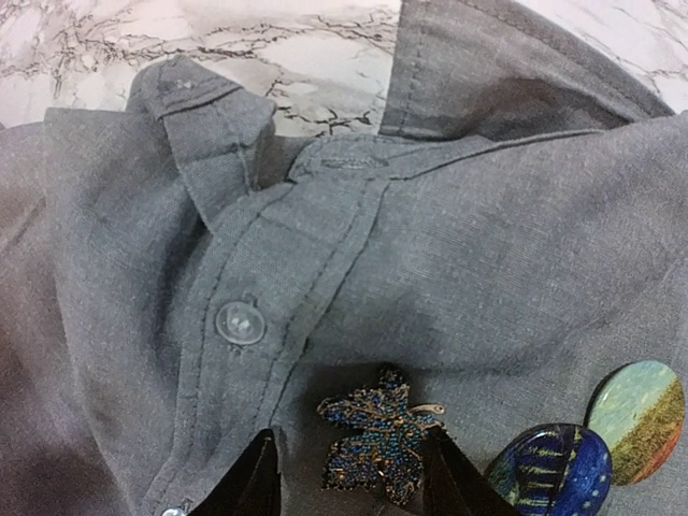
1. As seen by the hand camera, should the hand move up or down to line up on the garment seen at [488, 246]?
Up.
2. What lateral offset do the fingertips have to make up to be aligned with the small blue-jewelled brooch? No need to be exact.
Right 1 centimetre.
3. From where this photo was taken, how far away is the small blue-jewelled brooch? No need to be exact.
9 centimetres.
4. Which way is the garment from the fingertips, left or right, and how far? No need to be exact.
Right 4 centimetres.
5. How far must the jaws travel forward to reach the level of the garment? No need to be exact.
2 centimetres.
